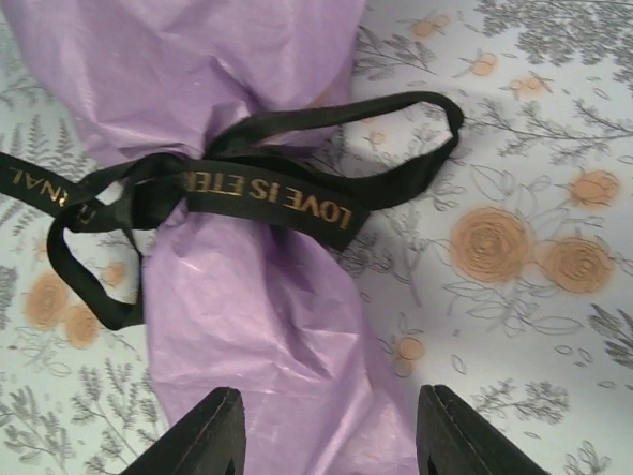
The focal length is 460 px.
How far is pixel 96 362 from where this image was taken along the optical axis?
0.29 m

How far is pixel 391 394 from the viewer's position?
0.640 ft

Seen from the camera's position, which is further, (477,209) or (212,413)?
(477,209)

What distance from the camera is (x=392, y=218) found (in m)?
0.25

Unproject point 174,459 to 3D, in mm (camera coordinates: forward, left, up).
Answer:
(64, 20, -31)

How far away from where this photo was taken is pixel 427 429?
0.291 feet

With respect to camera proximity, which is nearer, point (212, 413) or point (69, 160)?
point (212, 413)

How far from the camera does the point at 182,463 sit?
0.06 m

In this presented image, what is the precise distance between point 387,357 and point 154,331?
0.369 feet

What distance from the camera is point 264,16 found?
0.764ft

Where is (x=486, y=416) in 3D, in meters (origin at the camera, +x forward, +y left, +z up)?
(0.206, -0.078, -0.082)

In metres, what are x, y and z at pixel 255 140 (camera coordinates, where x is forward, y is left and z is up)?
(0.223, 0.029, 0.046)

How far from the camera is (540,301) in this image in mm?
212

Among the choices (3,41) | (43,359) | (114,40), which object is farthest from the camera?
(3,41)

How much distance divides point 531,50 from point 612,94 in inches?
1.93

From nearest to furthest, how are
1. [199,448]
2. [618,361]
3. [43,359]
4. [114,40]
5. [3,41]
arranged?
[199,448]
[618,361]
[114,40]
[43,359]
[3,41]

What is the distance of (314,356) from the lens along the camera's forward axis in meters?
0.20

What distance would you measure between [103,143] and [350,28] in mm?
140

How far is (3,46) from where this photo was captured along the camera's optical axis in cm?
43.3

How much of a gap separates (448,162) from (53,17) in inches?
8.31

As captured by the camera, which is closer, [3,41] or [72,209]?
[72,209]

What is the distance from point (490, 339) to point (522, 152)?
3.86 inches

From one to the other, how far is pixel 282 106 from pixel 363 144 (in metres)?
0.05
